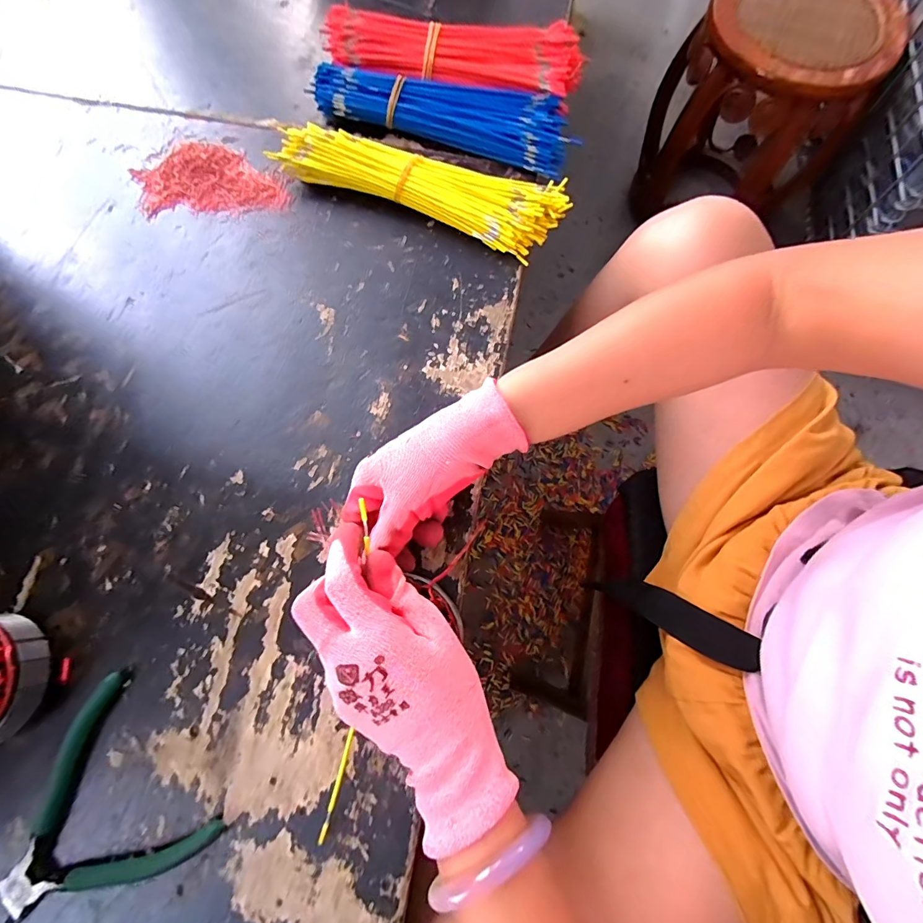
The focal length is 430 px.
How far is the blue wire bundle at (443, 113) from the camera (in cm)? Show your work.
Edges: (316, 70), (577, 143)
True size ≈ 26.7 cm
Apparent size = √((577 - 316)² + (143 - 70)²) = 271 px
Distance from the camera = focal length · true size / apparent size = 430 · 26.7 / 271 = 42.4 cm
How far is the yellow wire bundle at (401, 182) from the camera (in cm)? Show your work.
Edges: (265, 153), (562, 219)
True size ≈ 28.3 cm
Apparent size = √((562 - 265)² + (219 - 153)²) = 304 px
Distance from the camera = focal length · true size / apparent size = 430 · 28.3 / 304 = 40.0 cm
